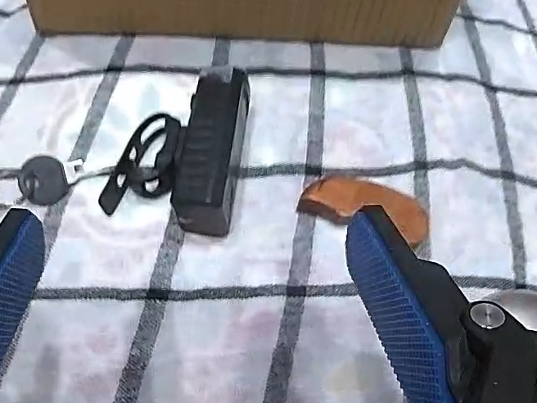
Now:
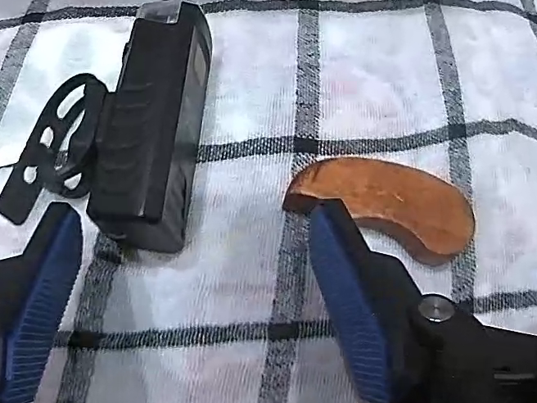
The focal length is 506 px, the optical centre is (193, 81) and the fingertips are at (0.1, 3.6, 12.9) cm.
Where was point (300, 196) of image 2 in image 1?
[309, 201]
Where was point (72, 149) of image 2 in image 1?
[157, 163]
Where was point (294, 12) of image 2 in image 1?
[307, 78]
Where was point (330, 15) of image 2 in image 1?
[333, 81]
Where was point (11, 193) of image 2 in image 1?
[107, 193]
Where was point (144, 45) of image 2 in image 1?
[207, 96]
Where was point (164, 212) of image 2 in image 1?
[223, 207]
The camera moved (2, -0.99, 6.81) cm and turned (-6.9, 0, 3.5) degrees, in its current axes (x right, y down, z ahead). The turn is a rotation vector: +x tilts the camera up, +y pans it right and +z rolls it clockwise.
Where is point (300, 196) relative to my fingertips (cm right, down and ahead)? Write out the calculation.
Match in image 1: (309, 201)
Lens distortion: small
Corrected for the turn = (309, 201) rotated by (6.9, 0, -3.5) degrees = (312, 131)
Disparity in y = 131 - 196 = -65 px
Pixels from centre = 131 - 81 = 50 px
Depth = (focal length × move down - pixels from centre × move ahead) / disparity = (506 × (-0.99) - 50 × 6.81) / (-65) = (-500.94 - 340.5) / (-65) = -841.44 / (-65) = 12.9 cm
Right of the camera = (x - centre x) × depth / focal length = (300 - 193) × 12.9 / 506 = 2.7 cm
Down from the camera = (y - centre y) × depth / focal length = (196 - 81) × 12.9 / 506 = 2.9 cm
From the fingertips = (right, down, depth) - fingertips = (2.7, 2.9, 12.9) - (0.1, 3.6, 12.9) = (2.6, -0.7, 0.0) cm
Between the fingers? maybe
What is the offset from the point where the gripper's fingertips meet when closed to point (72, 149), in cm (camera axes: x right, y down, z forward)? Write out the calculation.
Match in image 1: (157, 163)
Lens distortion: small
Corrected for the turn = (157, 163) rotated by (6.9, 0, -3.5) degrees = (161, 103)
Disparity in x = 161 - 72 = 89 px
Pixels from centre = 161 - 193 = -32 px
Depth = (focal length × move right - pixels from centre × move ahead) / disparity = (506 × 2 - (-32) × 6.81) / 89 = (1012 - (-217.92)) / 89 = 1229.92 / 89 = 13.8 cm
Right of the camera = (x - centre x) × depth / focal length = (72 - 193) × 13.8 / 506 = -3.3 cm
Down from the camera = (y - centre y) × depth / focal length = (149 - 81) × 13.8 / 506 = 1.9 cm
From the fingertips = (right, down, depth) - fingertips = (-3.3, 1.9, 13.8) - (0.1, 3.6, 12.9) = (-3.4, -1.7, 0.9) cm
Between the fingers? maybe
